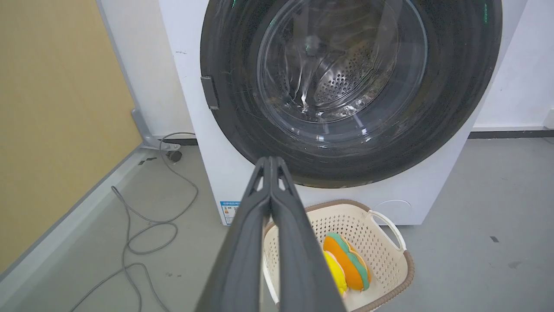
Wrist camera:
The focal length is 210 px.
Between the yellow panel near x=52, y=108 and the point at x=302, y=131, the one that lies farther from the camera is the yellow panel near x=52, y=108.
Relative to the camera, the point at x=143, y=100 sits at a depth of 1035 mm.
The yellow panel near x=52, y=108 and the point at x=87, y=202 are 367 mm apart.
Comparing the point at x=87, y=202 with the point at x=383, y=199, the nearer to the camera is the point at x=383, y=199.
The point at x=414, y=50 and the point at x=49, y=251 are 1159 mm apart.
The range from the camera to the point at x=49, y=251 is 656 mm.
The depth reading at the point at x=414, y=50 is 376 mm.
